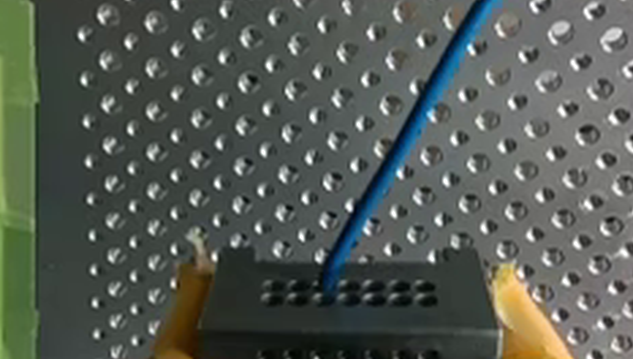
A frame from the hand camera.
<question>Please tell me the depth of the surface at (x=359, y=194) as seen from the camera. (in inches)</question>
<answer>14.1 inches.</answer>
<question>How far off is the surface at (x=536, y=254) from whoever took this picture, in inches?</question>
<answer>Approximately 14.1 inches.</answer>
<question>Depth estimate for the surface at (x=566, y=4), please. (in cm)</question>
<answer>Depth: 30.5 centimetres.</answer>
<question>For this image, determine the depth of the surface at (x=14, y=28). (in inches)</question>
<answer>Close to 13.7 inches.</answer>
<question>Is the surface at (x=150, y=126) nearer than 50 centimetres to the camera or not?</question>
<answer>yes</answer>
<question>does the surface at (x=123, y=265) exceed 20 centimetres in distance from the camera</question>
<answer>yes</answer>
